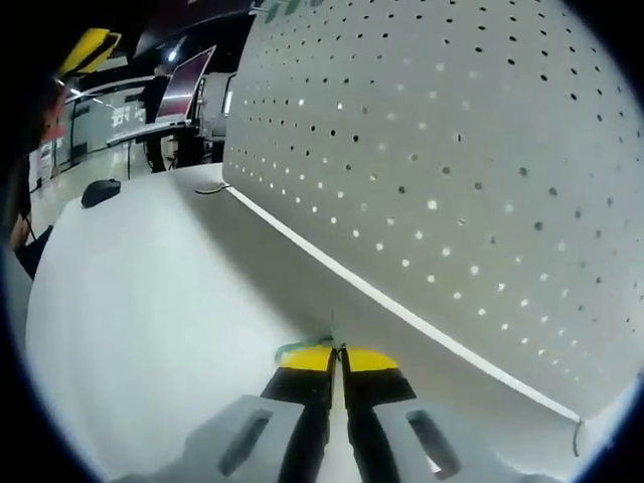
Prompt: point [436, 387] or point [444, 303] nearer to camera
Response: point [436, 387]

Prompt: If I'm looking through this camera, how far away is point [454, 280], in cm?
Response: 14.1

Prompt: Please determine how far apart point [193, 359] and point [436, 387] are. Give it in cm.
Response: 17.1

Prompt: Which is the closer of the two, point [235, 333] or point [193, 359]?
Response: point [193, 359]

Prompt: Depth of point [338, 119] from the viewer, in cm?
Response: 16.2

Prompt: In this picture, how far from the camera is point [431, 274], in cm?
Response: 15.2

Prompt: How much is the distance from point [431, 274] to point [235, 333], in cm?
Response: 15.1

